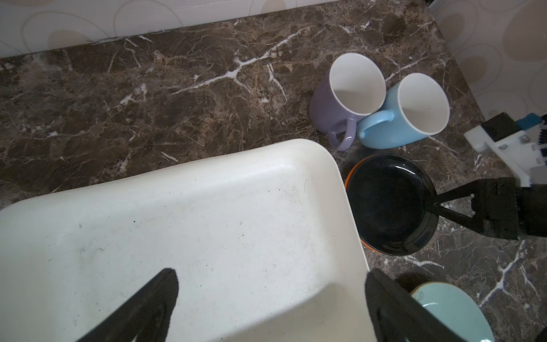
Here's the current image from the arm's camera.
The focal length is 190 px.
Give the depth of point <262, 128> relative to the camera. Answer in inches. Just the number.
12.4
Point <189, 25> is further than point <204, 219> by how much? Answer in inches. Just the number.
2.2
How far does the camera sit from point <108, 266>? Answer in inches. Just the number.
9.4
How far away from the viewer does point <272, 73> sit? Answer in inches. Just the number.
13.2
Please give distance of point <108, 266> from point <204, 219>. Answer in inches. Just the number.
4.9
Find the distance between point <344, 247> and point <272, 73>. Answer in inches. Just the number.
11.3
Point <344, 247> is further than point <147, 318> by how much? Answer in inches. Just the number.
7.5
